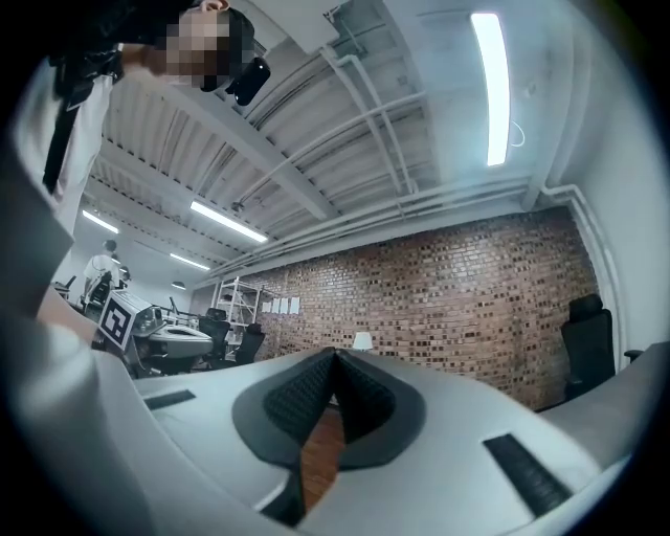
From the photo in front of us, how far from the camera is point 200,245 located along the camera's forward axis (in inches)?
115.97

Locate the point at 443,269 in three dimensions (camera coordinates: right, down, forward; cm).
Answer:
(122.3, 4.9, 158.5)

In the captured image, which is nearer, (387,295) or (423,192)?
(423,192)

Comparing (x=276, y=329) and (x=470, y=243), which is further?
(x=276, y=329)

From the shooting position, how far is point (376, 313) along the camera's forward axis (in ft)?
6.061

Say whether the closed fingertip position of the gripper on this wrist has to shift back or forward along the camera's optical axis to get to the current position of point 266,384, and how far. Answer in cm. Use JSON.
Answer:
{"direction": "back", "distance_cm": 4.4}

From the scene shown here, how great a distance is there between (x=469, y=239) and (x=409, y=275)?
85.6 cm

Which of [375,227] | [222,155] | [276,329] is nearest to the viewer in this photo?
[222,155]

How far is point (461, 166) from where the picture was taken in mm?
1403

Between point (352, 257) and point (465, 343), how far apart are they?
1.788m

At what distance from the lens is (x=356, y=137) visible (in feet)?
4.398

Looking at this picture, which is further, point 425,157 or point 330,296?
point 330,296

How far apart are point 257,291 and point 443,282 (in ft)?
11.425

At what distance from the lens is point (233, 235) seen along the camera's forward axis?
10.043 ft

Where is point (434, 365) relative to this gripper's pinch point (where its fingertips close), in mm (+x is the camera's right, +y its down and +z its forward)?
(1026, 988, 1188)

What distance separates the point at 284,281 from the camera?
116.72 inches

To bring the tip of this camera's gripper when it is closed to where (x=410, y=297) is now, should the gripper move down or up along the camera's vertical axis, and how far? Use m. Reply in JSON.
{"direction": "down", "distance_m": 0.325}

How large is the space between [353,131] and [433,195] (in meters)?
1.150

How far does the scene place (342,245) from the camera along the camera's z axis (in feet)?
8.177

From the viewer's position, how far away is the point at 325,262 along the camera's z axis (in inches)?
101.51

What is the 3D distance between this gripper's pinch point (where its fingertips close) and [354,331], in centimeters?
198.4

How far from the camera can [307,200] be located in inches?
72.30

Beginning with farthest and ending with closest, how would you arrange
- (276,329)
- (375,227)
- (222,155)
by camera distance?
(276,329) → (375,227) → (222,155)

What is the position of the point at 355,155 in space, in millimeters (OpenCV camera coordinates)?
(213, -1228, 1532)

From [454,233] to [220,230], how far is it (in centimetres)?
419.5

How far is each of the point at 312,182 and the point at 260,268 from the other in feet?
8.529

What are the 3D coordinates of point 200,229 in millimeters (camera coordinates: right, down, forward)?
(-3087, -808, 2854)
